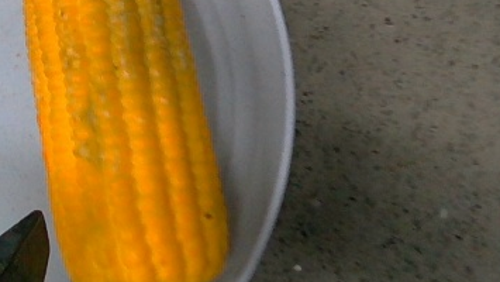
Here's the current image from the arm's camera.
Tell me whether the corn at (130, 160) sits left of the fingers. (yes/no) Yes
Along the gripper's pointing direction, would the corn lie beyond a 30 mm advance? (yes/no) Yes
